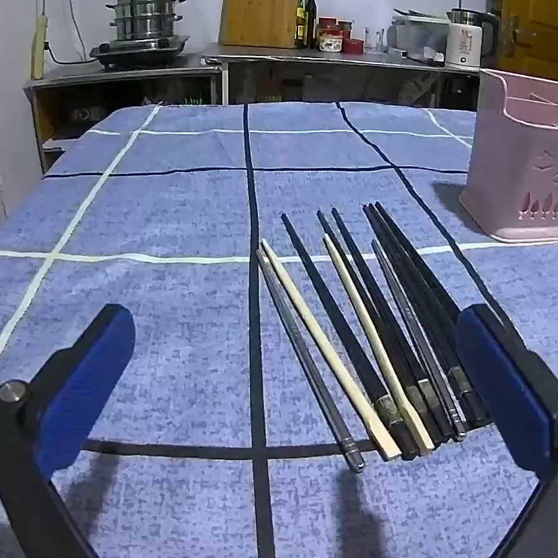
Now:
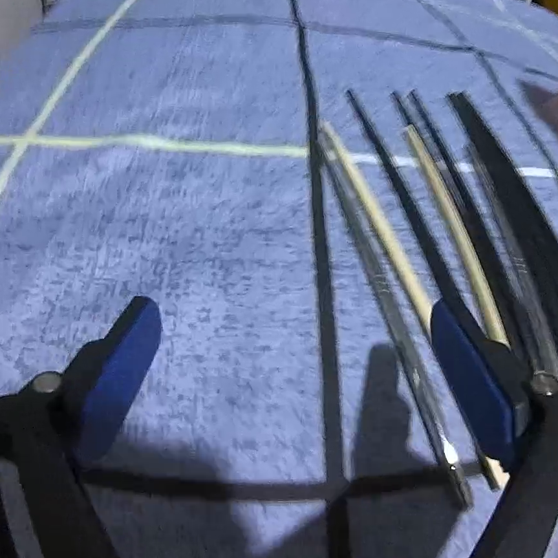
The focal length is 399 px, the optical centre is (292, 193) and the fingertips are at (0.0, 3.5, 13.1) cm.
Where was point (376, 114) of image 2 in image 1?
[303, 229]
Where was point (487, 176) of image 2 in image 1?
[386, 260]
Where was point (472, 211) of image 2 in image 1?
[373, 284]
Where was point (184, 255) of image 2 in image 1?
[164, 322]
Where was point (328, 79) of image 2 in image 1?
[268, 209]
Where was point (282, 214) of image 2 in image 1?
[229, 297]
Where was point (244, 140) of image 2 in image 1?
[205, 254]
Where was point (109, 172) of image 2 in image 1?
[114, 276]
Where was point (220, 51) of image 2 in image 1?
[189, 195]
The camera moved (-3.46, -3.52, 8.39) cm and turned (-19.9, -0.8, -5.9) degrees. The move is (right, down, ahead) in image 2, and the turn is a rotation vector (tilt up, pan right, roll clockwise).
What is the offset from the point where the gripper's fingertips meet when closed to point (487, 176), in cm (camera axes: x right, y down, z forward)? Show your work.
Match in image 1: (386, 260)
Lens distortion: too large to triangulate
Depth ≈ 20.7 cm
Right of the camera ≈ 11.0 cm
Down from the camera ≈ -1.0 cm
From the fingertips = (right, down, depth) - fingertips = (11.0, -1.0, 20.7) - (0.0, 3.5, 13.1) = (11.0, -4.5, 7.6) cm
Between the fingers? no
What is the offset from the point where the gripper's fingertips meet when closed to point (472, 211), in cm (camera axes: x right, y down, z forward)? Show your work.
Match in image 1: (373, 284)
Lens distortion: too large to triangulate
Depth ≈ 18.6 cm
Right of the camera ≈ 9.0 cm
Down from the camera ≈ 0.9 cm
From the fingertips = (right, down, depth) - fingertips = (9.0, 0.9, 18.6) - (0.0, 3.5, 13.1) = (9.0, -2.6, 5.5) cm
Between the fingers? no
